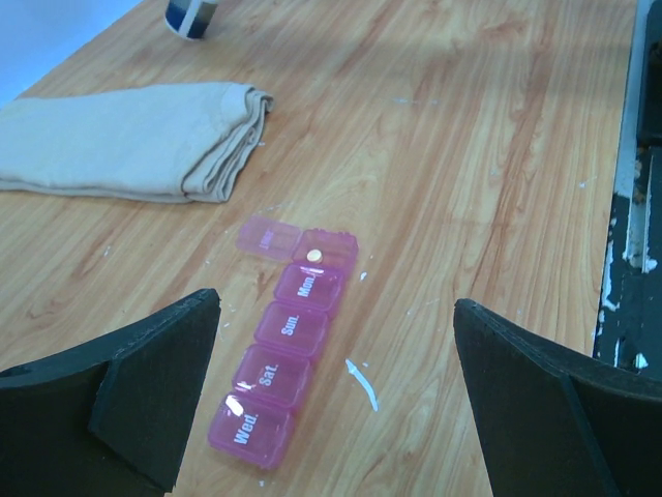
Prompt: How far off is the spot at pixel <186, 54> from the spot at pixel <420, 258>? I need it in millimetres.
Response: 438 mm or so.

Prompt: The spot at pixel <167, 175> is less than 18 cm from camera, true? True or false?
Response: False.

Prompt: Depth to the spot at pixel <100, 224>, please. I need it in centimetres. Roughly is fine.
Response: Looks like 35 cm.

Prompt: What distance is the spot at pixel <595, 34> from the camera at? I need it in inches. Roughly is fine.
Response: The camera is 15 in from the spot at pixel <595, 34>.

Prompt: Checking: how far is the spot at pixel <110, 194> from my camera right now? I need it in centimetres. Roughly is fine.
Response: The depth is 36 cm.

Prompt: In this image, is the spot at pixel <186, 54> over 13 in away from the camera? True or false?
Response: True.

